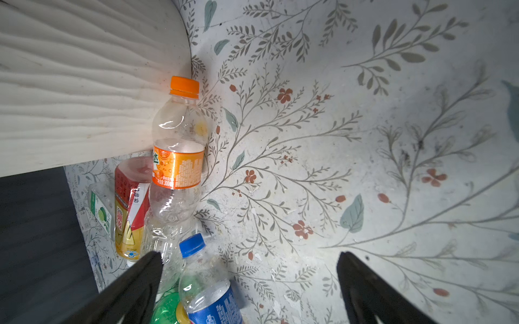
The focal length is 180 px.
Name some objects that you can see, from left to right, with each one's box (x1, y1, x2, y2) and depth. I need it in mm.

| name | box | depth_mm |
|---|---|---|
| red and yellow container | [115, 157, 153, 261] | 238 |
| clear bottle orange cap | [170, 76, 199, 99] | 191 |
| clear bottle blue cap | [179, 233, 206, 258] | 229 |

